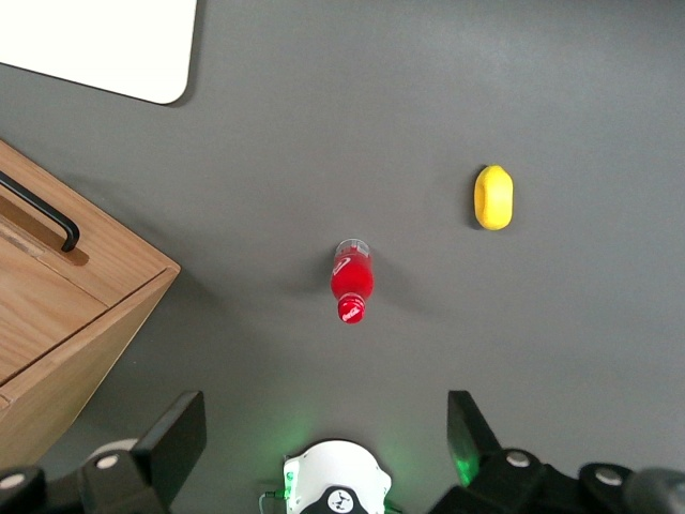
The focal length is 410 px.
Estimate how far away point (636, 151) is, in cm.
55.5
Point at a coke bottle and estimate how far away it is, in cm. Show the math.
Position in the image: (353, 275)
Edges: (331, 281), (373, 281)
Apparent size = 373 - 331 = 42 px
Real size ≈ 4.8 cm
Depth = focal length * real size / apparent size = 410 * 4.8 / 42 = 46.9 cm
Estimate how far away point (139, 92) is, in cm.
53.0
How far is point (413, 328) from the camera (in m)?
0.638
